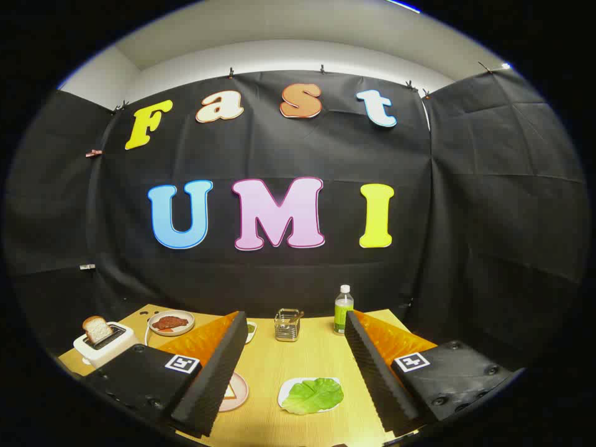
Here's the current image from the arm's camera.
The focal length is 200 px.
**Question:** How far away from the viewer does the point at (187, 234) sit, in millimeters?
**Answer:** 796mm.

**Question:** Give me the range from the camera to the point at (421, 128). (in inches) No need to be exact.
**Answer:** 34in.

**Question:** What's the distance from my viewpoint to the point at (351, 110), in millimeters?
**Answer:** 840mm.

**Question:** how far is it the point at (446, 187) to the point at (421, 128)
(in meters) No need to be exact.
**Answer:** 0.40m.

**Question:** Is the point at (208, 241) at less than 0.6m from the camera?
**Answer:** No.

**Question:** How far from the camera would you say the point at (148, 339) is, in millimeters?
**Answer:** 463mm.

